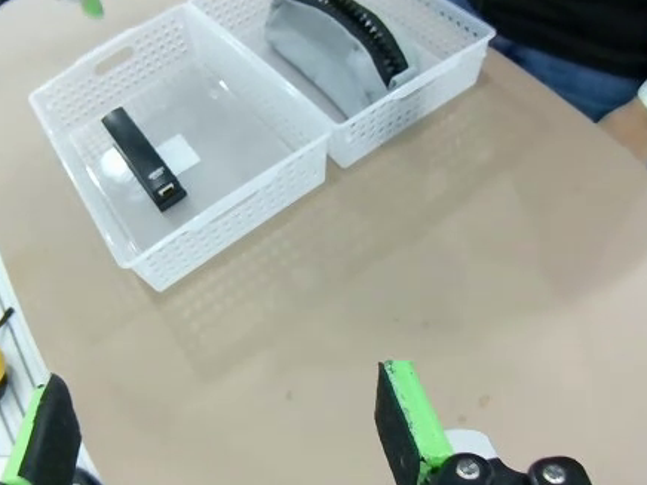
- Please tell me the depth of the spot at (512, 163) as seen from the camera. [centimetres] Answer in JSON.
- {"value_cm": 49}
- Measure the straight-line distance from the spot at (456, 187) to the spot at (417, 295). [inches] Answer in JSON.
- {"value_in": 4}
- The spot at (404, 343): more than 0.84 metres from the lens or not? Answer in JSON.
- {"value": false}
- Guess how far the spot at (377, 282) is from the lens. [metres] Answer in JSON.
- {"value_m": 0.45}
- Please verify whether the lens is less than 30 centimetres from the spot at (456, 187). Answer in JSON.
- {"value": false}
